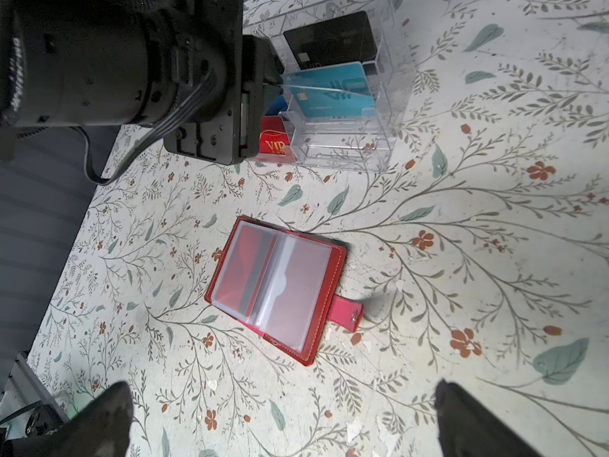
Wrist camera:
The light-blue credit card at pixel column 331, row 91 width?

5.0cm

i need the depth for the light-blue credit card at pixel column 331, row 91

28.7cm

Which one's further back, the black card at pixel column 334, row 41 or the red card holder at pixel column 279, row 269?

The red card holder

